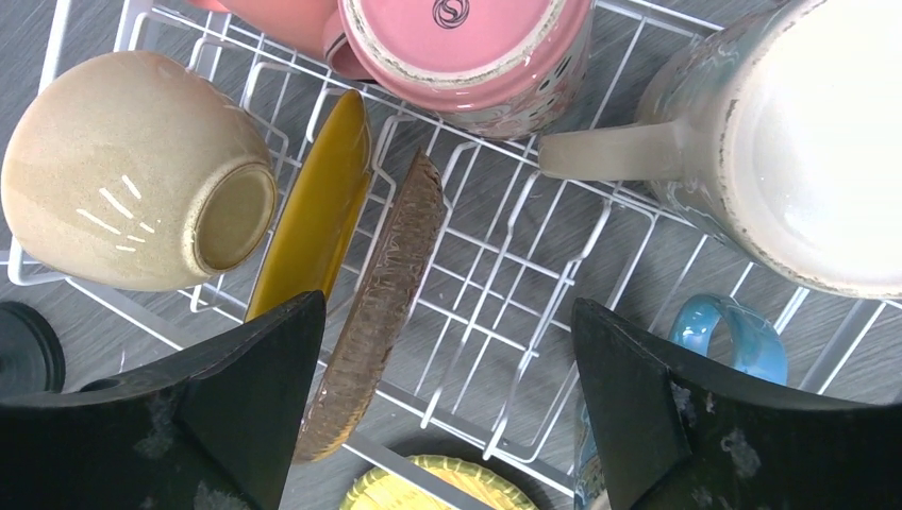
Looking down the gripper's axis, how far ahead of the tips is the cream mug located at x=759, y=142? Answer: 0.6 cm
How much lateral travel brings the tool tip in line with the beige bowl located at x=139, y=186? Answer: 12.4 cm to the left
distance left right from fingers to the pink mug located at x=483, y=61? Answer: 1.2 cm to the right
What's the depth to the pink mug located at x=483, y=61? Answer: 14.3 cm
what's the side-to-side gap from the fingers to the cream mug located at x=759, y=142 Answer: 7.4 cm to the right
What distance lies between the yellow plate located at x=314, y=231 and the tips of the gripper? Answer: 5.0 cm
